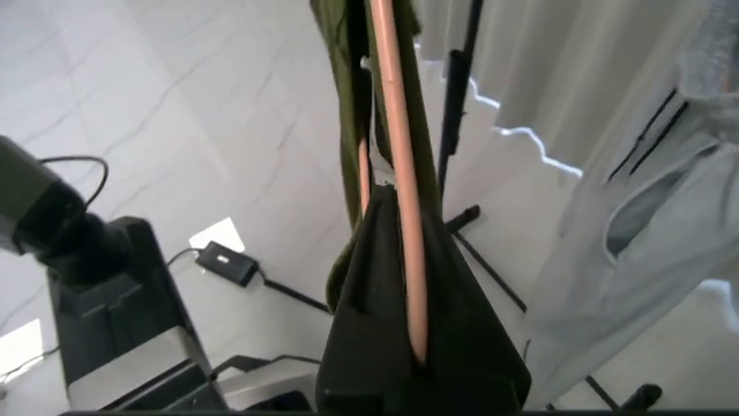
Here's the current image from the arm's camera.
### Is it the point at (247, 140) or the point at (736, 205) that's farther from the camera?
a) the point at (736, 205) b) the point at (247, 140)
b)

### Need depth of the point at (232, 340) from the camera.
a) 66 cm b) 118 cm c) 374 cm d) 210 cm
b)

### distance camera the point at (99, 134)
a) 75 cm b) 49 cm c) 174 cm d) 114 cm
c)

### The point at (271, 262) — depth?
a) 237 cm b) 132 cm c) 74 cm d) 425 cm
b)

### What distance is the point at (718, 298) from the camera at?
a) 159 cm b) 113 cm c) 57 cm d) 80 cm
b)

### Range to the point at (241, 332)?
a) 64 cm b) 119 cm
b)

